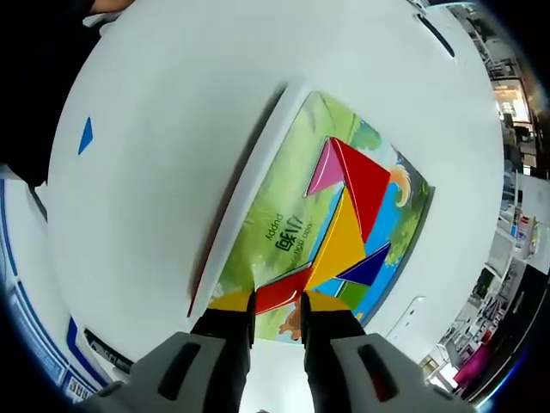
Input: Less than 7.4 centimetres between the lens and the spot at pixel (304, 107)? Return JSON.
Output: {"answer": false}
Input: Camera distance of the spot at pixel (170, 214) (centimeters)? Round it. Return JSON.
Output: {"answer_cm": 13}
Input: Nearer to camera: the spot at pixel (401, 312), or the spot at pixel (345, 200)? Return JSON.
Output: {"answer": "spot at pixel (345, 200)"}
